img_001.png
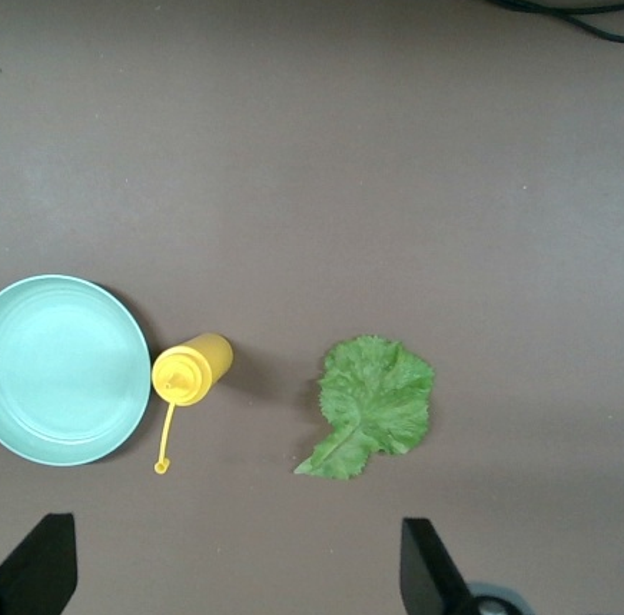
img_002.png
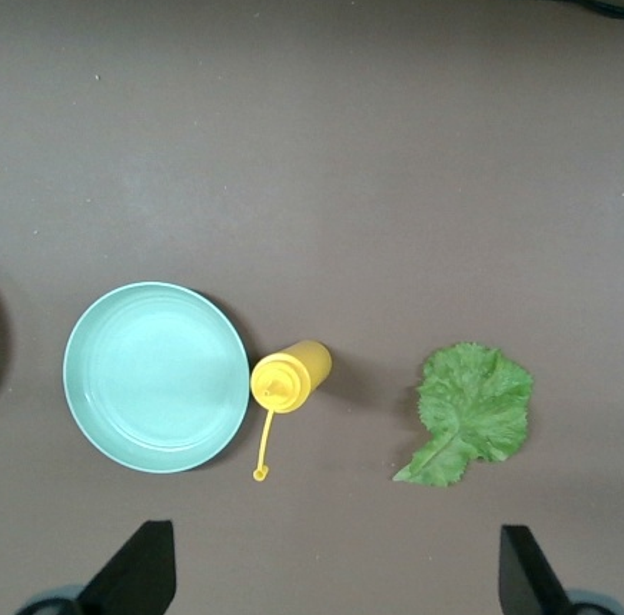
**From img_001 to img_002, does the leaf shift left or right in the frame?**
Right.

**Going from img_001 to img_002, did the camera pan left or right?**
Left.

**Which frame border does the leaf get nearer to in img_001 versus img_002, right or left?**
Left.

